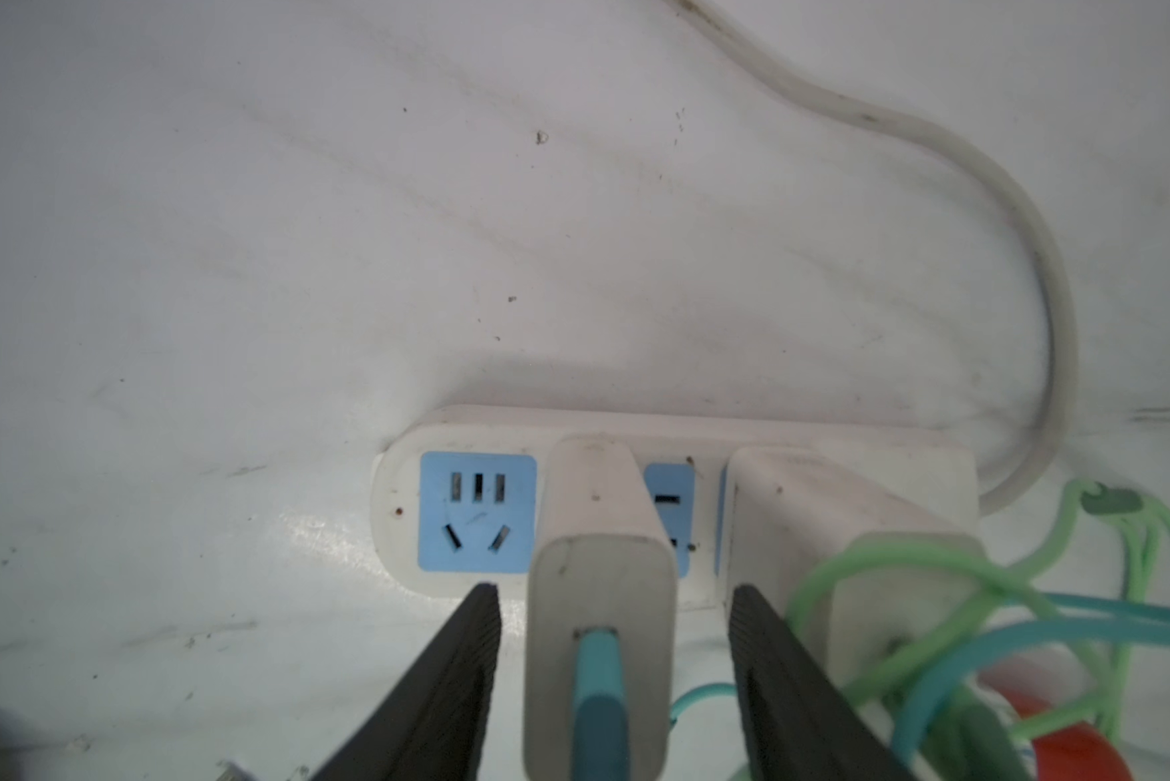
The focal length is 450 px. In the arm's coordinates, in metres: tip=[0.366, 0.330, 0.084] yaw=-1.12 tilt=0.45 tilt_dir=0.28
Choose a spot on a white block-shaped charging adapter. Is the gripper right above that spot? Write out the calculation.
White block-shaped charging adapter: pixel (605, 571)
Where the gripper would land: (618, 619)
Error right in the image: about -0.003 m
Error up in the image: about 0.019 m
Image right, in the arm's axes = (cos(yaw), sin(yaw)) = (cos(-1.12), sin(-1.12)) = (0.436, -0.900)
Image up, in the arm's axes = (-sin(yaw), cos(yaw)) = (0.900, 0.436)
Move = error right * image right + error up * image up = -0.003 * (0.436, -0.900) + 0.019 * (0.900, 0.436) = (0.016, 0.011) m
Target = tip + move = (0.366, 0.330) + (0.016, 0.011) = (0.382, 0.341) m
Length of the move = sqrt(0.016^2 + 0.011^2) = 0.019 m
Lined up (within 0.02 m)? 0.019 < 0.02, so yes
